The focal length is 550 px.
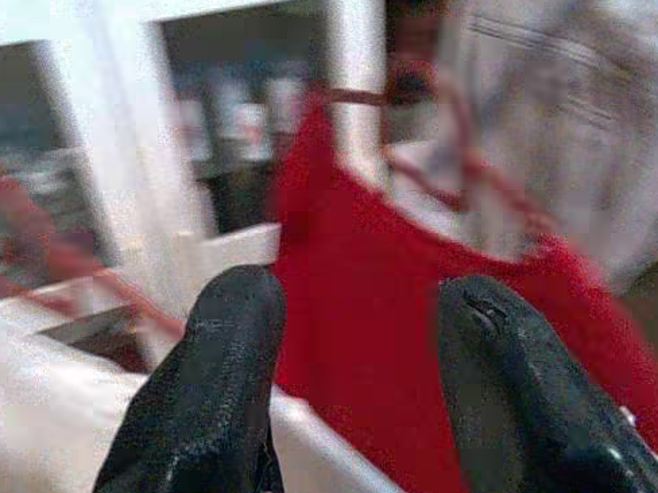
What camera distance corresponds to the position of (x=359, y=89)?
84.7cm

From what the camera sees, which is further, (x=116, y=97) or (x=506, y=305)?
(x=116, y=97)

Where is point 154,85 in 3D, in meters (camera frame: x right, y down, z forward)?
(-0.226, -0.208, 0.708)

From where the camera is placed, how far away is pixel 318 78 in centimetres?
85.1

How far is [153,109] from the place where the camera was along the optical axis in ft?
2.376

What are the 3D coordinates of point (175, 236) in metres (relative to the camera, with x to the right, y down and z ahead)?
(-0.232, -0.014, 0.826)

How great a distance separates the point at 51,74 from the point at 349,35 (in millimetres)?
405

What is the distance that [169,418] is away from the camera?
63 mm

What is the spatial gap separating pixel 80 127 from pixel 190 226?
216 mm

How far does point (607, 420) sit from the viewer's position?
6.2 cm

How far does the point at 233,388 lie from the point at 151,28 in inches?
27.66

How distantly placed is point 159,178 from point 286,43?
27.4cm

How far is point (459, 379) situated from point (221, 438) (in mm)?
42

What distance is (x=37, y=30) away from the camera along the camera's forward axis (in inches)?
24.25

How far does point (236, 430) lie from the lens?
62mm

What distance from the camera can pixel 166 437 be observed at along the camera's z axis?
0.060 m

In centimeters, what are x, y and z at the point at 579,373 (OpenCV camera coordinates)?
(3.1, 1.6, 6.8)

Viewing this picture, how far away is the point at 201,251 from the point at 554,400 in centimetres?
83.6

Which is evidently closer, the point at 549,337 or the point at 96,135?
the point at 549,337

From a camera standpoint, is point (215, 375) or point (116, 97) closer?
point (215, 375)

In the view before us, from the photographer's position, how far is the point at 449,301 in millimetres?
93
